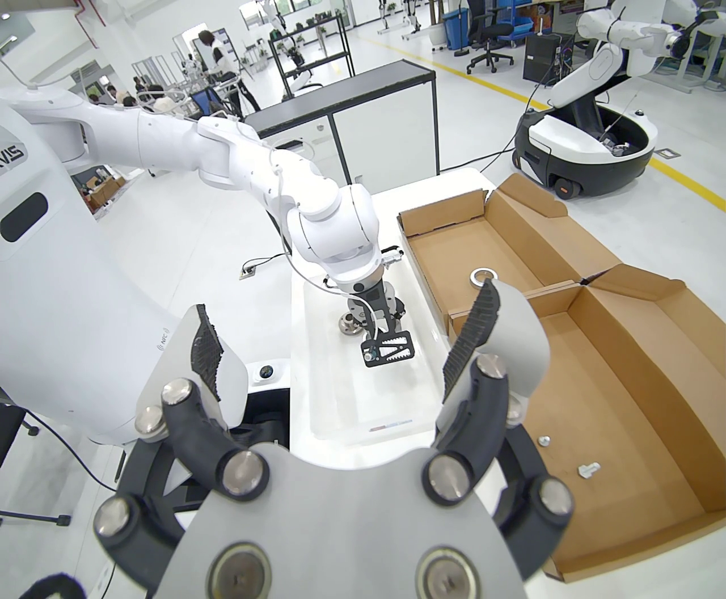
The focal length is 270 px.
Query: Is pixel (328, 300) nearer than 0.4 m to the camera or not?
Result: Nope.
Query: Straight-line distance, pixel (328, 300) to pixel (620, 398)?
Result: 0.522 m.
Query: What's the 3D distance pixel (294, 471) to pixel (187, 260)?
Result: 2.647 m.
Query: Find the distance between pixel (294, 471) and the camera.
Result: 0.058 m.
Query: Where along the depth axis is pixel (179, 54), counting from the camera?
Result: 4.519 m.
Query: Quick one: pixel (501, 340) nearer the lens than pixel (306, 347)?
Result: Yep.
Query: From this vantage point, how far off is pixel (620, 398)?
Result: 0.348 m.
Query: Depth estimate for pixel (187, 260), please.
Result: 2.300 m.
